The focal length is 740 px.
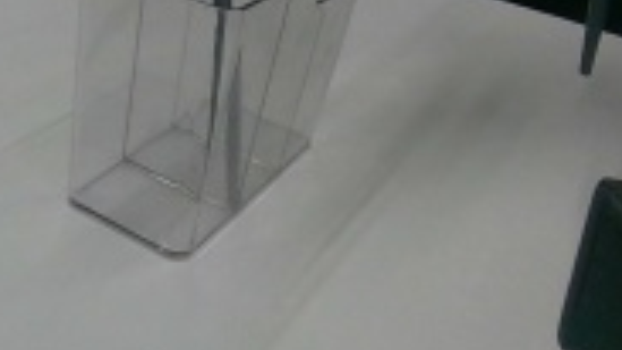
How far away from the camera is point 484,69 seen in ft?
1.71

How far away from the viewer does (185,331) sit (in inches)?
9.99

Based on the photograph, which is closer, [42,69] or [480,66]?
[42,69]

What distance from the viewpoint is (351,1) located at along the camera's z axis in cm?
33.3

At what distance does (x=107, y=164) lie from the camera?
27.8 cm

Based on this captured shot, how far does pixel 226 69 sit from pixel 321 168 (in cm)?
13.2

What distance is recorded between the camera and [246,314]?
0.885 feet

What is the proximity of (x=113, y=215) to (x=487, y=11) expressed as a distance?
419 millimetres

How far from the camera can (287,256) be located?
30.4 cm

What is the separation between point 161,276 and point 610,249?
8.34 inches

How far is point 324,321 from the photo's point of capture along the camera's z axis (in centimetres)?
27.7

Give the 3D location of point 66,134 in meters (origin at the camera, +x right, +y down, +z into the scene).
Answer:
(-0.115, -0.020, 0.338)

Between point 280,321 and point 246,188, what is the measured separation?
66mm

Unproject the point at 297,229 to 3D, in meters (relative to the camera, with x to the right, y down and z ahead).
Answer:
(-0.007, 0.024, 0.322)

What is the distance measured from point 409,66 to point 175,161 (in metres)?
0.27

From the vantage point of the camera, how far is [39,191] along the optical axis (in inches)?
11.72

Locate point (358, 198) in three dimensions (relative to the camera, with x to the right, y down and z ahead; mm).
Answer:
(20, 11, 352)

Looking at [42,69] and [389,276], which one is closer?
[389,276]

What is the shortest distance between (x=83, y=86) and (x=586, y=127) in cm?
31.9

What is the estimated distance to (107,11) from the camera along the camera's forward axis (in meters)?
0.24

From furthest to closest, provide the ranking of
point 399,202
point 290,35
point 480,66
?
point 480,66 > point 399,202 > point 290,35

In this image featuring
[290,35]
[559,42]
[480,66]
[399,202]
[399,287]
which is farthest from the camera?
[559,42]
